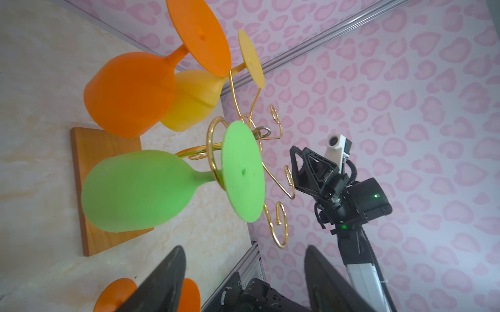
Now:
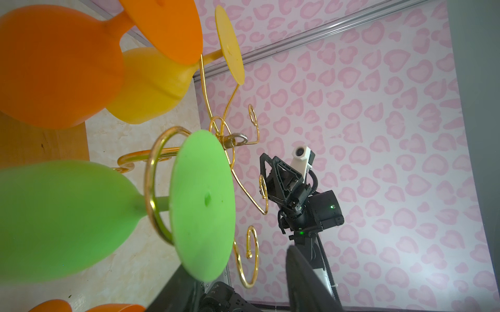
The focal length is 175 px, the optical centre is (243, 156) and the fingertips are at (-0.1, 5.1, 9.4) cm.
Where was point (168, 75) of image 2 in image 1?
[204, 89]
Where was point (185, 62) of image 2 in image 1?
[220, 74]
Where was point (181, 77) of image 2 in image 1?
[214, 89]
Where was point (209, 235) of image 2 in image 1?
[246, 194]
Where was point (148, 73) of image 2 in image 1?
[189, 90]
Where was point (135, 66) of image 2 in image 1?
[181, 85]
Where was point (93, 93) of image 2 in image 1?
[157, 107]
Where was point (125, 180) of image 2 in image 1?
[184, 162]
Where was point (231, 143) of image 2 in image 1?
[258, 135]
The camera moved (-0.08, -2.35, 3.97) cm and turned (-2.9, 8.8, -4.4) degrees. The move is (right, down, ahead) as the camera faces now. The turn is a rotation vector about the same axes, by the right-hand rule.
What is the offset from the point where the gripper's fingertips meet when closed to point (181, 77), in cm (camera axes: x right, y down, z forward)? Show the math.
In image 1: (214, 89)
Lens distortion: small
Without the rotation = (214, 89) rotated by (2.9, -8.8, 4.4) degrees = (190, 73)
Parallax in x = 190 - 181 = 9 px, too small to triangulate
Depth ~ 21.4 cm
Right of the camera ~ -7.5 cm
Down from the camera ~ -9.0 cm
Offset = (right, down, depth) - fingertips = (-7.5, -9.0, 21.4) - (-0.1, 5.1, 9.4) = (-7.4, -14.1, 12.0) cm
If I closed now, would that point be between the fingertips? no
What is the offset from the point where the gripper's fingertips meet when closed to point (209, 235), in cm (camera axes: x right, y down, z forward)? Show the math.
In image 1: (246, 194)
Lens distortion: small
Without the rotation = (246, 194) rotated by (2.9, -8.8, 4.4) degrees = (216, 184)
Parallax in y = 184 - 235 = -51 px
Pixels from centre = 184 - 156 = 28 px
Depth = (focal length * move down - pixels from centre * move ahead) / parallax = (175 * (-2.35) - 28 * 3.97) / (-51) = (-411.25 - 111.16) / (-51) = -522.41 / (-51) = 10.2 cm
Right of the camera ~ -2.0 cm
Down from the camera ~ 4.3 cm
Offset = (right, down, depth) - fingertips = (-2.0, 4.3, 10.2) - (-0.1, 5.1, 9.4) = (-1.9, -0.8, 0.8) cm
If I closed now, would that point be between the fingertips? maybe
